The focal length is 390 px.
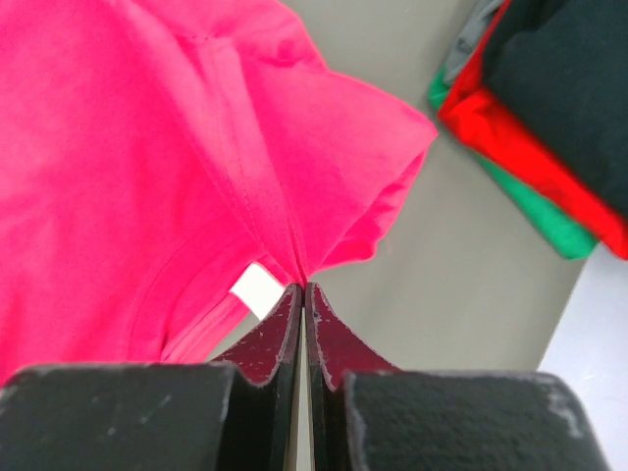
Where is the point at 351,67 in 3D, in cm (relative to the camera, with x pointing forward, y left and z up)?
(28.5, -2.8, 12.8)

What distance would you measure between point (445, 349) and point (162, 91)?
29.5 cm

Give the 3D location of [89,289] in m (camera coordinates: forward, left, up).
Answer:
(0.229, 0.135, -0.031)

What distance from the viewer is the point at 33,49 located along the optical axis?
214 millimetres

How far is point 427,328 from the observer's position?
0.324m

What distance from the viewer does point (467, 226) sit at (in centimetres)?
33.3

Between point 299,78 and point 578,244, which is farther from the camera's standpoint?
point 578,244

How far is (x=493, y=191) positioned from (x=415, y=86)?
0.117 meters

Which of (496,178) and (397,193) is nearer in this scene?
(397,193)

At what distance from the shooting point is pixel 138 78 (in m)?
0.231

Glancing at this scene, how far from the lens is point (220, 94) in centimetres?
19.8

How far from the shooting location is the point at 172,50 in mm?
208

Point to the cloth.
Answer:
(197, 147)

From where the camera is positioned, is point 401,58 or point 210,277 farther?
point 401,58

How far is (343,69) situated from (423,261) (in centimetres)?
16.4

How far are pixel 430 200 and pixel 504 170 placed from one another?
2.77 inches

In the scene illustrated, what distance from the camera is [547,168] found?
289 millimetres

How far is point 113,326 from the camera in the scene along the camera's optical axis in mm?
234
